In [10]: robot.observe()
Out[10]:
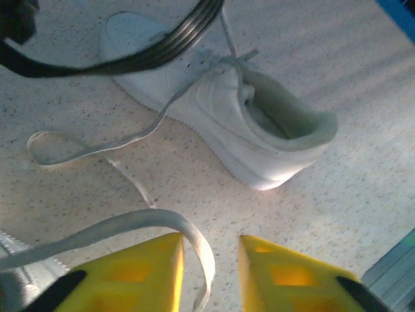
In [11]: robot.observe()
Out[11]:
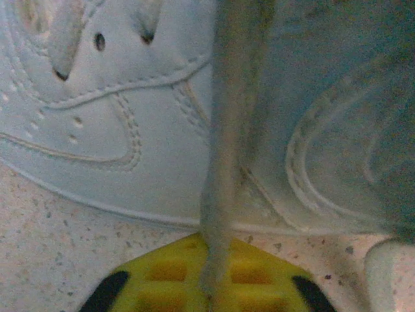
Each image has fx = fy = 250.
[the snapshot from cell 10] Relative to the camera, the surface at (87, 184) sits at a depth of 26.4 centimeters.
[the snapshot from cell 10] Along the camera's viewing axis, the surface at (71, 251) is 23.9 centimeters out.
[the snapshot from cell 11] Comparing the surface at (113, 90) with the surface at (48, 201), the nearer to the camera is the surface at (113, 90).
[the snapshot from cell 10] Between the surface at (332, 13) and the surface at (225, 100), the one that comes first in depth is the surface at (225, 100).
